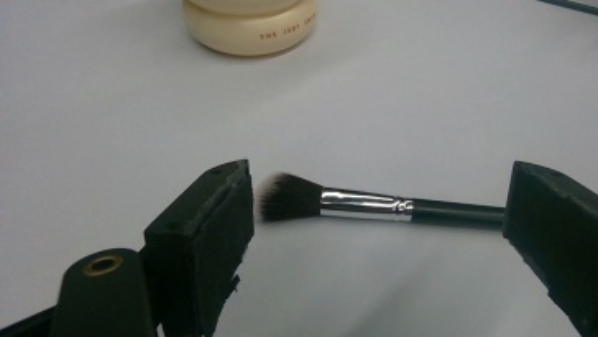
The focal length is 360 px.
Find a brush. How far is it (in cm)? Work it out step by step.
Location: (293, 198)
Edges: (260, 196), (472, 204)
Apparent span = √((472 - 260)² + (204 - 196)²) = 212 px
Actual span ≈ 11.2 cm
Distance from the camera = focal length × actual span / apparent span = 360 × 11.2 / 212 = 19.0 cm
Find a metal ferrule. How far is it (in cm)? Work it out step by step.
Location: (349, 204)
Edges: (320, 200), (412, 211)
Apparent span = √((412 - 320)² + (211 - 200)²) = 93 px
Actual span ≈ 4.8 cm
Distance from the camera = focal length × actual span / apparent span = 360 × 4.8 / 93 = 18.6 cm
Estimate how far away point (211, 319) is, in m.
0.071
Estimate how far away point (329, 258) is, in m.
0.172
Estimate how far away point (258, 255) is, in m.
0.170
